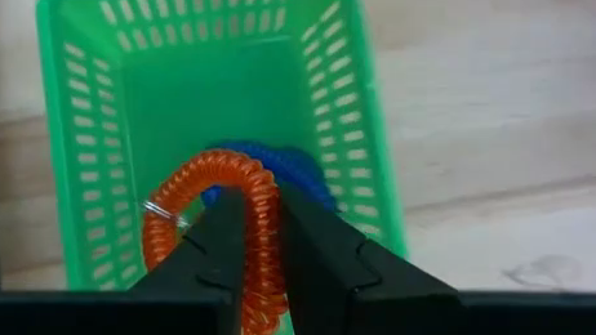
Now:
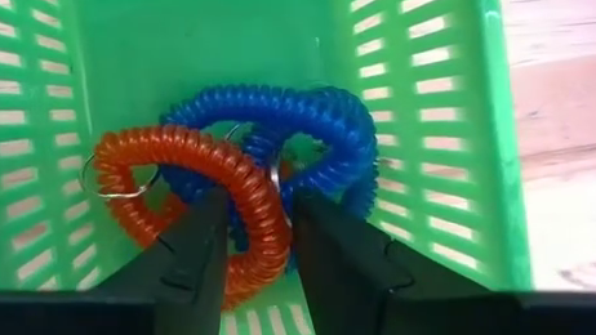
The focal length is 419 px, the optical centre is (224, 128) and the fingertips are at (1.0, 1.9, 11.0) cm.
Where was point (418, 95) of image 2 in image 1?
[350, 161]
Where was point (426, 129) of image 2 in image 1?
[355, 182]
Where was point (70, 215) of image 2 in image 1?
[120, 241]
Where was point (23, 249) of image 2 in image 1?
[96, 259]
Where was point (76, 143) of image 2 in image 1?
[124, 192]
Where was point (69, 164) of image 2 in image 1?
[120, 206]
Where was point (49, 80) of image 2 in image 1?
[109, 150]
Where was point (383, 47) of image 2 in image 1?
[330, 126]
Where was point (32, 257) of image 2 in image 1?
[101, 265]
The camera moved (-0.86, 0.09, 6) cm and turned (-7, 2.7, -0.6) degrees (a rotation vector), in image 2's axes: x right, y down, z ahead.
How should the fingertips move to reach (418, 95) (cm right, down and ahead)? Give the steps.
Match in image 1: (350, 161)
Lens distortion: small
With the camera's turn undone = (350, 161) rotated by (7, -2.7, 0.6) degrees = (328, 111)
Shift in x = 328 - 418 = -90 px
Pixels from centre = 328 - 224 = 104 px
Depth = (focal length * move right - pixels from centre * move ahead) / shift = (419 * (-0.86) - 104 * 6) / (-90) = (-360.34 - 624) / (-90) = -984.34 / (-90) = 10.9 cm
Right of the camera = (x - centre x) * depth / focal length = (418 - 224) * 10.9 / 419 = 5.0 cm
Down from the camera = (y - centre y) * depth / focal length = (95 - 128) * 10.9 / 419 = -0.9 cm
From the fingertips = (right, down, depth) - fingertips = (5.0, -0.9, 10.9) - (1.0, 1.9, 11.0) = (4.0, -2.8, -0.1) cm
Between the fingers? no
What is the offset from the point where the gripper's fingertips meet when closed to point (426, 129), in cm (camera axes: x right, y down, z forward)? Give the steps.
Match in image 1: (355, 182)
Lens distortion: small
With the camera's turn undone = (355, 182) rotated by (7, -2.7, 0.6) degrees = (332, 131)
Shift in x = 332 - 426 = -94 px
Pixels from centre = 332 - 224 = 108 px
Depth = (focal length * move right - pixels from centre * move ahead) / shift = (419 * (-0.86) - 108 * 6) / (-94) = (-360.34 - 648) / (-94) = -1008.34 / (-94) = 10.7 cm
Right of the camera = (x - centre x) * depth / focal length = (426 - 224) * 10.7 / 419 = 5.2 cm
Down from the camera = (y - centre y) * depth / focal length = (129 - 128) * 10.7 / 419 = 0.0 cm
From the fingertips = (right, down, depth) - fingertips = (5.2, 0.0, 10.7) - (1.0, 1.9, 11.0) = (4.2, -1.9, -0.3) cm
Between the fingers? no
